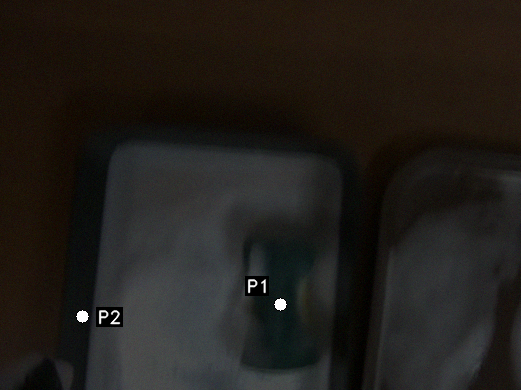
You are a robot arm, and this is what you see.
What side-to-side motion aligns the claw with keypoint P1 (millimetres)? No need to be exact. Centering the tool tip on keypoint P1 calls for a sideways translation of 14 mm to the left.
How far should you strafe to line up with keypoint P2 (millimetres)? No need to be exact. The side offset from the fingertips to keypoint P2 works out to 154 mm to the left.
